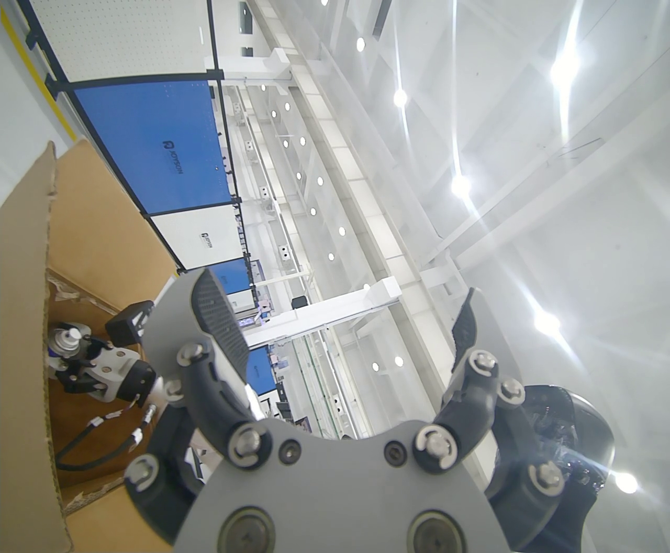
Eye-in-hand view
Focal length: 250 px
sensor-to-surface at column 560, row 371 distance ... 3.57 m
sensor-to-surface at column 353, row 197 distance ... 5.87 m
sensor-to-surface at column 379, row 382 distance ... 6.52 m
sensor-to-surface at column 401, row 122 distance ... 4.86 m
